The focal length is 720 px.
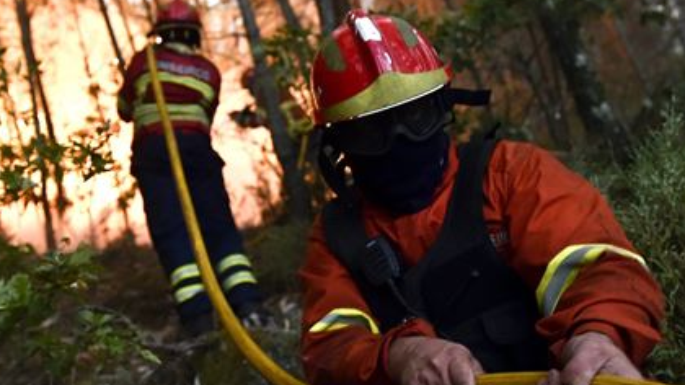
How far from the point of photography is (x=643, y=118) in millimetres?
6535

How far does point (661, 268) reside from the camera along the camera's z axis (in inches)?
115

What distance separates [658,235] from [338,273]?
1.50m

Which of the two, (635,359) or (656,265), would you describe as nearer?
(635,359)

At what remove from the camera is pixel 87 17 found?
1602 centimetres

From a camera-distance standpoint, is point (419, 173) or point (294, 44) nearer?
point (419, 173)

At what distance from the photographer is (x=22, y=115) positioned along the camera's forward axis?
3276 millimetres

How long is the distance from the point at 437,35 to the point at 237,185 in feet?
25.5

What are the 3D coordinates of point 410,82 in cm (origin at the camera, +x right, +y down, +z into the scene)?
(20, -33, 218)

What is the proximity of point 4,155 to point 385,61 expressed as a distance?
1.85 metres

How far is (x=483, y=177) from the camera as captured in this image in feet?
6.95

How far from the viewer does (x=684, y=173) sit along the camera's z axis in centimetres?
332

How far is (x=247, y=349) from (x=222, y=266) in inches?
99.2

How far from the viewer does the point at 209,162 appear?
5511 millimetres

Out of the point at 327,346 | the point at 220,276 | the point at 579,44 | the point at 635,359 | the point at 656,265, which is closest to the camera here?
the point at 635,359

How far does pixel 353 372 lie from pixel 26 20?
10.6 metres

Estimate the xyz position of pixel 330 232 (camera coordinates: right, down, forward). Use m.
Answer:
(-0.04, 0.12, 2.30)

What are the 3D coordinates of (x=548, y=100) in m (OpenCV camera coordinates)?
(2.04, -0.93, 7.33)

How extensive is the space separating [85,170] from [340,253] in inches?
65.7

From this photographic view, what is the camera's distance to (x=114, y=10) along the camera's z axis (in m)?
15.8

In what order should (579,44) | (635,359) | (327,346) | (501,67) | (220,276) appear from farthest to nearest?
1. (501,67)
2. (579,44)
3. (220,276)
4. (327,346)
5. (635,359)

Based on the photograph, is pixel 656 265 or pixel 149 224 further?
pixel 149 224

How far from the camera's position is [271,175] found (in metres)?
10.2
